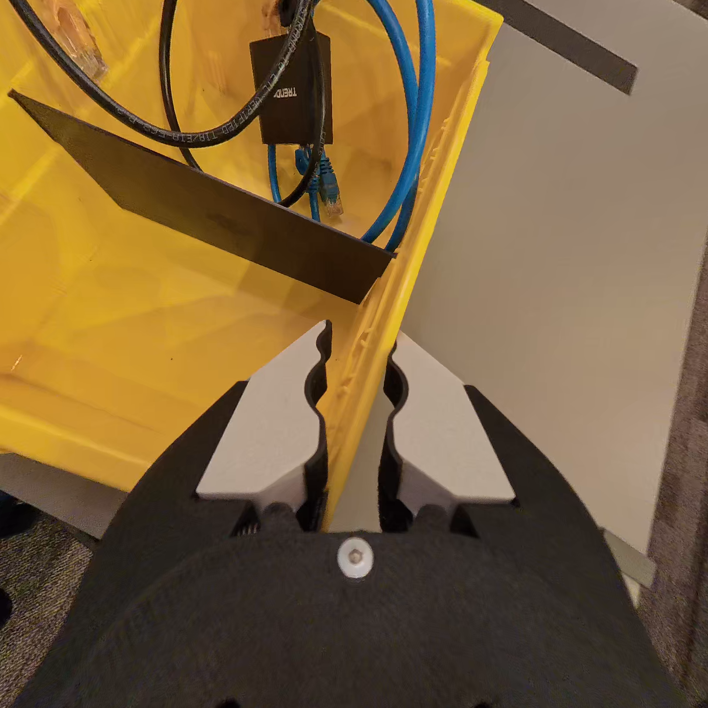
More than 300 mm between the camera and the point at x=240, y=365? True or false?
false
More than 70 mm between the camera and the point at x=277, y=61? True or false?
true
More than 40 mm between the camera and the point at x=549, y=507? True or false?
true
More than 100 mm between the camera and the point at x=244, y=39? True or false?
true
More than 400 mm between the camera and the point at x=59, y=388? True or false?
false
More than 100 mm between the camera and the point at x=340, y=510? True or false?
true
